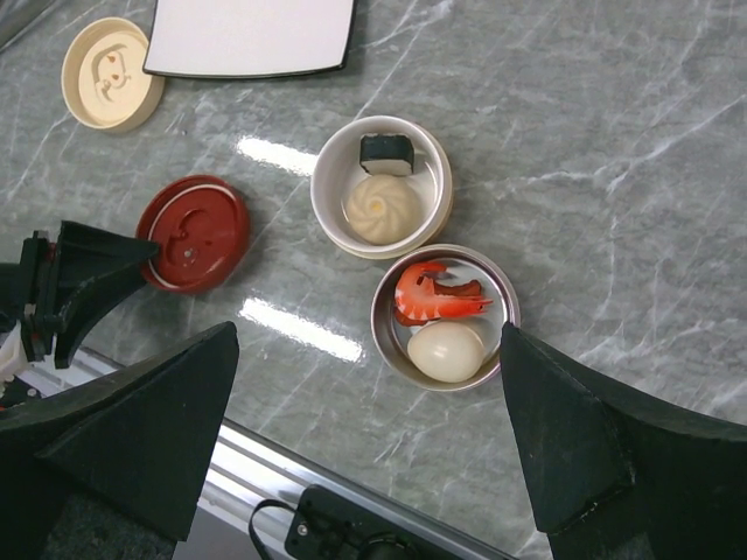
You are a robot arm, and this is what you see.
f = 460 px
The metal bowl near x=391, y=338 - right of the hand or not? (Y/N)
Y

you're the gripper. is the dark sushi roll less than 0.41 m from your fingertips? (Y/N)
Y

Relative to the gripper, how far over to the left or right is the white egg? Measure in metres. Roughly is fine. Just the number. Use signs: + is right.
+0.05

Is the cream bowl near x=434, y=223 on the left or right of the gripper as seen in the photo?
right

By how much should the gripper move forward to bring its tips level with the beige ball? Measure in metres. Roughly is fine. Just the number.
0.20

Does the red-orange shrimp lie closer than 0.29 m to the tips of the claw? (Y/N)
Y

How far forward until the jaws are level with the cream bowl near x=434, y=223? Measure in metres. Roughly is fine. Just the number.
0.18

